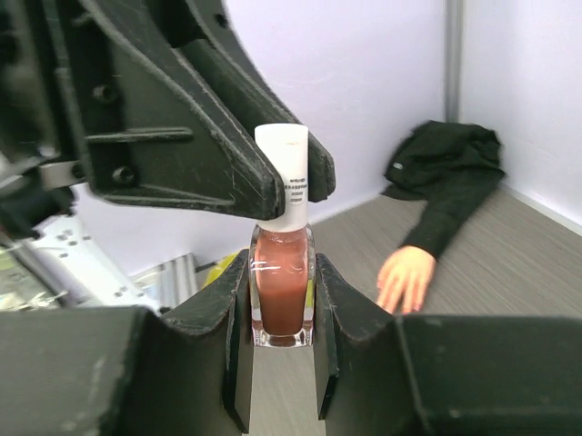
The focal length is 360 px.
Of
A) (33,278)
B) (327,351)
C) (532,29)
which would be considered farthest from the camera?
(33,278)

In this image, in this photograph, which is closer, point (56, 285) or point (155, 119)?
point (155, 119)

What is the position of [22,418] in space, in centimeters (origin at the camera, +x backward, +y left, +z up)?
(-2.8, 2.2, -1.6)

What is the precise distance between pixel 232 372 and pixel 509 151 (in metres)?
0.872

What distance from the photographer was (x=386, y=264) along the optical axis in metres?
0.666

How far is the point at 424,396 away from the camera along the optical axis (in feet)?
0.114

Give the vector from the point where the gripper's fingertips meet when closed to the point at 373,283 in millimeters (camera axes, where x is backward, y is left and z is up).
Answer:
(-520, -155, -107)

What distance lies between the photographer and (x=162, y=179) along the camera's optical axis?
0.405 feet

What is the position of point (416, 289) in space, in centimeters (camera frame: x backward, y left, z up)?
(-60.5, -21.1, -12.2)

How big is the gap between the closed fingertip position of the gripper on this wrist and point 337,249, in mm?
622

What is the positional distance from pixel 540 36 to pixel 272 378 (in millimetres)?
741

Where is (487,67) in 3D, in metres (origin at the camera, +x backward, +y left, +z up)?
(-0.742, -0.411, 0.316)

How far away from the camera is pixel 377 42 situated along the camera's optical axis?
739mm

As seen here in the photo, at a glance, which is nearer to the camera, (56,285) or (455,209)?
(455,209)

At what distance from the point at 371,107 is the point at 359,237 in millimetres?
301

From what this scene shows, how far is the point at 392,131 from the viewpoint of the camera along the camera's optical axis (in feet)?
2.848

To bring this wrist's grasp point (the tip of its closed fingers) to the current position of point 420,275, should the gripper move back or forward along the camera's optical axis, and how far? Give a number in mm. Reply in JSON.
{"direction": "forward", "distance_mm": 467}

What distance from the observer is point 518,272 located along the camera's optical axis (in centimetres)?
61.1

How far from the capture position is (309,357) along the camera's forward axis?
58.1cm

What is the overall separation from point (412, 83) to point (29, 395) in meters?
0.901

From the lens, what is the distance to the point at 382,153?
0.894 meters

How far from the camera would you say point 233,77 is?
12.1 cm

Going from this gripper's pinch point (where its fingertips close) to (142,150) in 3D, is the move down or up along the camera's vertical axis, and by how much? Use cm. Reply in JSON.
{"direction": "up", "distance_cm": 4.1}

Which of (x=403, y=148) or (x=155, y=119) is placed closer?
(x=155, y=119)

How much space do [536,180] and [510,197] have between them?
0.190 ft

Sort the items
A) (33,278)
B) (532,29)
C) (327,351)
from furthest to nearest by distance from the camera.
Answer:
(33,278)
(532,29)
(327,351)

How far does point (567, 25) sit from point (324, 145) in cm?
47.4
